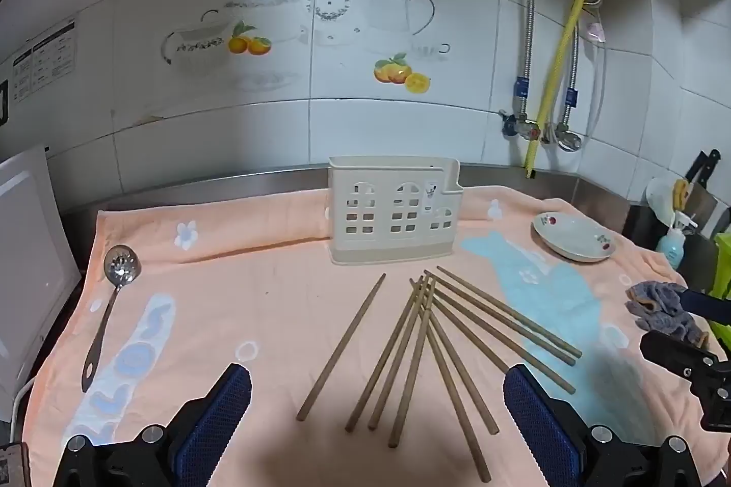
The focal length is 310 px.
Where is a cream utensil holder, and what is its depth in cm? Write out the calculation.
Location: (392, 217)
Edges: (396, 156), (396, 261)
Apparent size = 261 - 156 = 105 px
Real size ≈ 15.5 cm
Depth = focal length · real size / apparent size = 310 · 15.5 / 105 = 45.8 cm
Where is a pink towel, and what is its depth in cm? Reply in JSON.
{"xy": [283, 484], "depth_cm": 18.8}
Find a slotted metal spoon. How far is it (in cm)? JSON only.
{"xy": [114, 281], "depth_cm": 35.7}
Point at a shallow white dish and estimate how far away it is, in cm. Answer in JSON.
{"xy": [572, 237], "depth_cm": 56.5}
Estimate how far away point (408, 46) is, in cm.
40.2
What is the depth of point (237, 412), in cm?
9.2
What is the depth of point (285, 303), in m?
0.363
